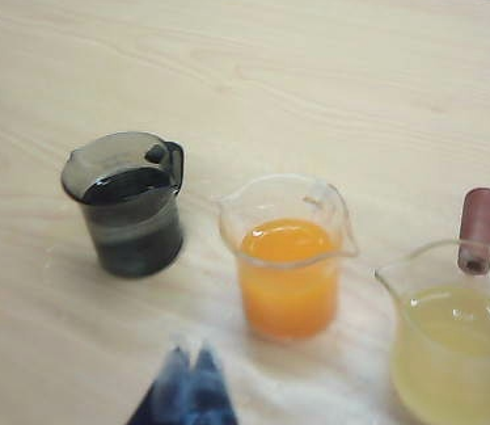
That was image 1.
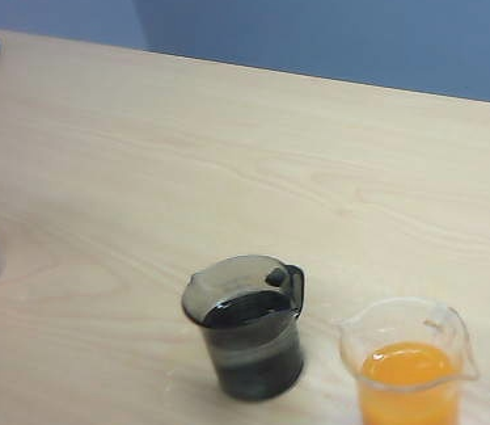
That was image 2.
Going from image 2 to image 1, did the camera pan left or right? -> Right
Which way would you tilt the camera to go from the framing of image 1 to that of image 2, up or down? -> Up
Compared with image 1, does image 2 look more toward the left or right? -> Left
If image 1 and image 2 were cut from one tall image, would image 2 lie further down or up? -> Up
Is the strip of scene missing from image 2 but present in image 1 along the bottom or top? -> Bottom
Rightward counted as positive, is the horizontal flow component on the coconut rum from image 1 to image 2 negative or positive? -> Positive
